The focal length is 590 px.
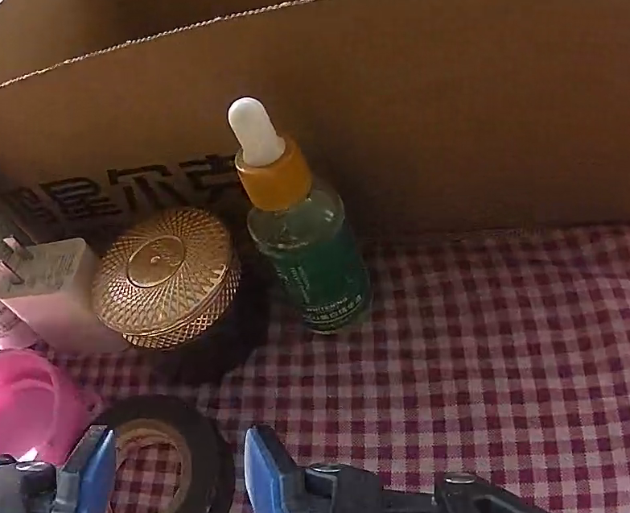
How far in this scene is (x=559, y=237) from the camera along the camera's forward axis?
214 millimetres

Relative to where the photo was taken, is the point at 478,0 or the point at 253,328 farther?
the point at 253,328

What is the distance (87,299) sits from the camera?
0.707 ft

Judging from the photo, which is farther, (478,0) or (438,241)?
(438,241)

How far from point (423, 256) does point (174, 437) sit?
0.365ft

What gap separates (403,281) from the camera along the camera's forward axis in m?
0.222

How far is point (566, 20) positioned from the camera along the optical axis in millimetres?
148

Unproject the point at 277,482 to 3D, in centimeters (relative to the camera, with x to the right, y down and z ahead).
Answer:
(-0.6, 4.0, 10.1)

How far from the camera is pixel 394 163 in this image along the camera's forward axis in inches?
7.95

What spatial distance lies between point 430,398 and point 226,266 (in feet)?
0.262

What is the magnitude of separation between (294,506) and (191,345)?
0.113 m

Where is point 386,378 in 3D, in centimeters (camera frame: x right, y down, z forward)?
(2.5, 4.0, 20.0)

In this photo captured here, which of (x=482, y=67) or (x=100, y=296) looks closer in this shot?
(x=482, y=67)

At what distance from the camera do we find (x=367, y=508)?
3.38 inches

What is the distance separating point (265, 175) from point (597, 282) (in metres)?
0.122

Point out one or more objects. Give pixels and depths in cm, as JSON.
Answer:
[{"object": "cardboard box", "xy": [428, 102], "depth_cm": 17.9}, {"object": "black tape roll", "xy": [162, 493], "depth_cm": 19.4}]

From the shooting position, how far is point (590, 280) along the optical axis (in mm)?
197

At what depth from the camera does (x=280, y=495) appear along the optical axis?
3.86 inches
